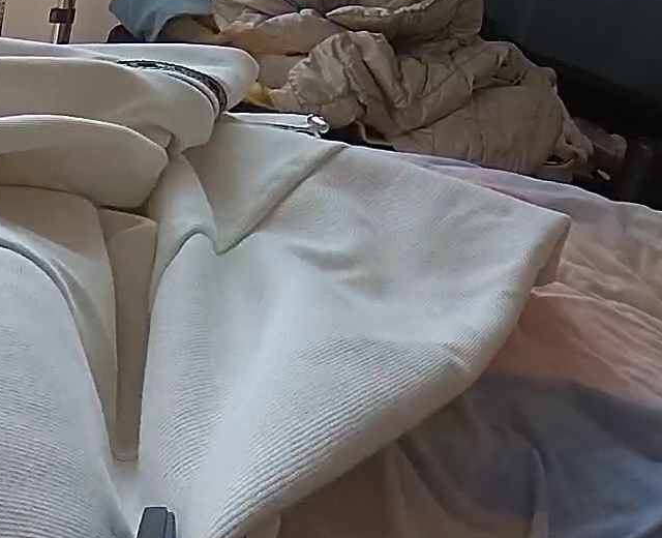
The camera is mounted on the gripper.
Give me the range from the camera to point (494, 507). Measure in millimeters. I'd say 314 millimeters.
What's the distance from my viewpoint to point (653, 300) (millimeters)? It's roughly 627 millimeters from the lens.
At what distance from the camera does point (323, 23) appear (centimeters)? It's about 127.4 centimeters away.
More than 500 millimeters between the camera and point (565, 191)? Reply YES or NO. YES.
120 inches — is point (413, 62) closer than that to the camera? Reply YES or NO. YES.
